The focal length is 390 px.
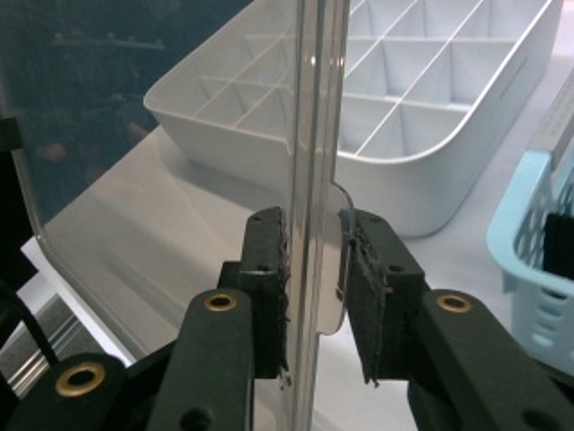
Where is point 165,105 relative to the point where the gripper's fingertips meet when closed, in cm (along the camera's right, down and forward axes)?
(-6.1, -5.8, 6.1)

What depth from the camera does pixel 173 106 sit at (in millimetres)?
171

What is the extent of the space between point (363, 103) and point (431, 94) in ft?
0.183

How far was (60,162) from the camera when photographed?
255 millimetres

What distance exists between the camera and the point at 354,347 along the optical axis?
0.230m

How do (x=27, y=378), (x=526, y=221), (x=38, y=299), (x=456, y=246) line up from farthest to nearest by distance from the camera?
1. (x=38, y=299)
2. (x=27, y=378)
3. (x=456, y=246)
4. (x=526, y=221)

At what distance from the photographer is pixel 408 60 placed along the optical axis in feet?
1.108

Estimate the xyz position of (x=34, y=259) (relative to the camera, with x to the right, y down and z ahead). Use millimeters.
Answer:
(-265, 46, 401)

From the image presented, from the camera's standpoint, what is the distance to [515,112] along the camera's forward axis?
0.293 meters

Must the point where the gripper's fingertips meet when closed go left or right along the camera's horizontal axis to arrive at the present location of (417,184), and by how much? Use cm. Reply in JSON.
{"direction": "right", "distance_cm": 6.6}

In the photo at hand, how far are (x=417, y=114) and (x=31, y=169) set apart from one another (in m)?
0.285

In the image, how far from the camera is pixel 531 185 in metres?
0.165

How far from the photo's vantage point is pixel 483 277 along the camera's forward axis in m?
0.231

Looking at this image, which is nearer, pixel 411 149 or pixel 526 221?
pixel 526 221

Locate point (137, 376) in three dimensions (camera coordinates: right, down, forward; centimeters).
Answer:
(-2.4, 2.6, 6.2)

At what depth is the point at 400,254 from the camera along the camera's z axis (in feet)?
0.269

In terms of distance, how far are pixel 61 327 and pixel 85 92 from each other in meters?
1.219

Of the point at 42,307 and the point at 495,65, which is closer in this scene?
the point at 495,65

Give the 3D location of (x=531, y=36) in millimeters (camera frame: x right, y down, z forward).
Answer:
(155, -113, 249)

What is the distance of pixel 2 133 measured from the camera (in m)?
0.272

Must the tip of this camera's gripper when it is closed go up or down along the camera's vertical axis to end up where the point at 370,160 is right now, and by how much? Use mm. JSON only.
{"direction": "up", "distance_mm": 38}

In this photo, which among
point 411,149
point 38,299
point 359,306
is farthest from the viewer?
point 38,299

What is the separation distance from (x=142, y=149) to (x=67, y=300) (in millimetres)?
222

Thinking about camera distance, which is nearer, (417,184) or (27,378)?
(417,184)

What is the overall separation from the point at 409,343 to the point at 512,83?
240 millimetres

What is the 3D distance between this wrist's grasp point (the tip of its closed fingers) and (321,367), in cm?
14.1
